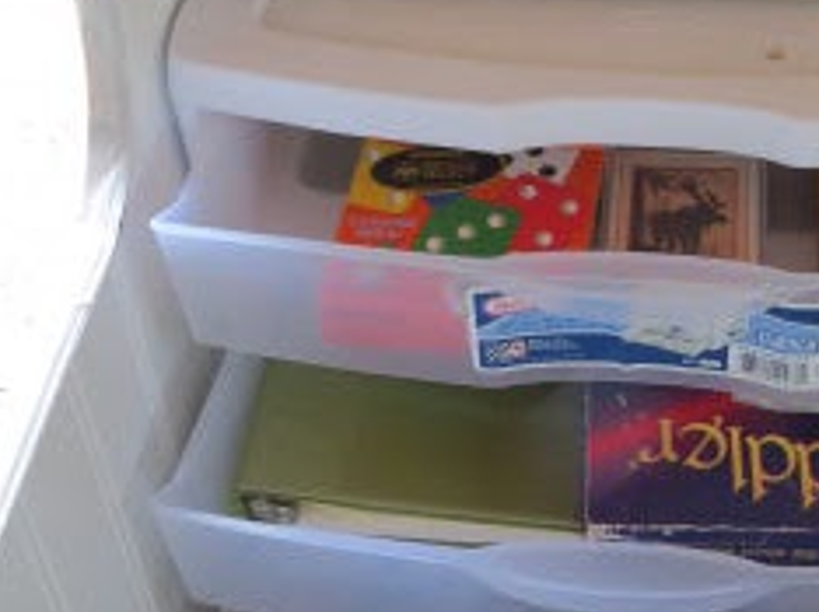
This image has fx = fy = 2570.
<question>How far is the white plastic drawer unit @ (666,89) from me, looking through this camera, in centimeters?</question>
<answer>Roughly 90.1 centimeters.</answer>
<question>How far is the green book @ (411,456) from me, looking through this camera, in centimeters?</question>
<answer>Roughly 101.4 centimeters.</answer>
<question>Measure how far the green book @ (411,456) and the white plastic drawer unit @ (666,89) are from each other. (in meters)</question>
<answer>Best guess: 0.206 meters.</answer>
